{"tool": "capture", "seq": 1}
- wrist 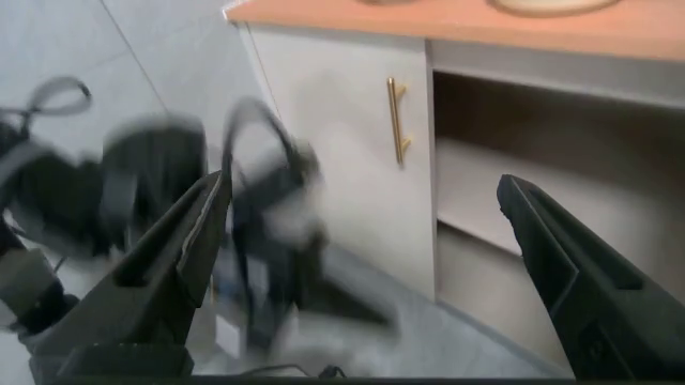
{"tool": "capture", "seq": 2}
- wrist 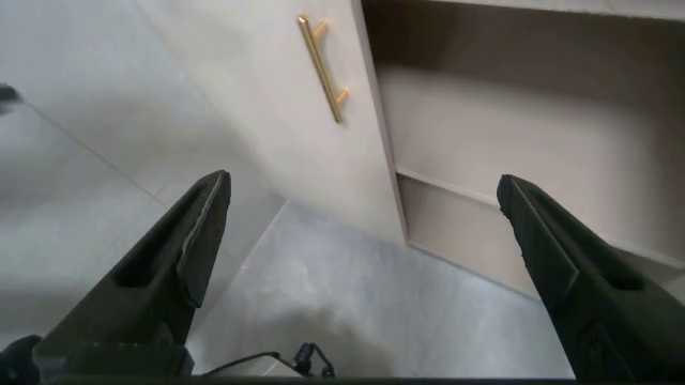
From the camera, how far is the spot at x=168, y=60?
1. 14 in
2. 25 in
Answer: 2. 25 in
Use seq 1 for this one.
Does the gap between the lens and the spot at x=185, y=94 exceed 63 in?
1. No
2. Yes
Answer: 1. No
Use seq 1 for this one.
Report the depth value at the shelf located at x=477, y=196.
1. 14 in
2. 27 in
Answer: 2. 27 in
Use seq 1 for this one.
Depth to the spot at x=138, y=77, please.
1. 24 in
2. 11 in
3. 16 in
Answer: 1. 24 in
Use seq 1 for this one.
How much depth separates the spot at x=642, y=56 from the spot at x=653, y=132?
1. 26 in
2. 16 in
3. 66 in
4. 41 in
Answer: 2. 16 in
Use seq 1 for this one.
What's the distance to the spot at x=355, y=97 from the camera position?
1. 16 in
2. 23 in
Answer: 2. 23 in
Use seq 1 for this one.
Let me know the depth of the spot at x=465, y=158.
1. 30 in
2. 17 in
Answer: 1. 30 in
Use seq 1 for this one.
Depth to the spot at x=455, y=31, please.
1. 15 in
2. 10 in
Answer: 1. 15 in
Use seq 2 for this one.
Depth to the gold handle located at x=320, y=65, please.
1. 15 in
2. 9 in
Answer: 1. 15 in
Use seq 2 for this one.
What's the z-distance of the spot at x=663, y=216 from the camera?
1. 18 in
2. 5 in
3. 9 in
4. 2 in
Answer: 1. 18 in
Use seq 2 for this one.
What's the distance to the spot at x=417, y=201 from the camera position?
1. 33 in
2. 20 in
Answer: 1. 33 in
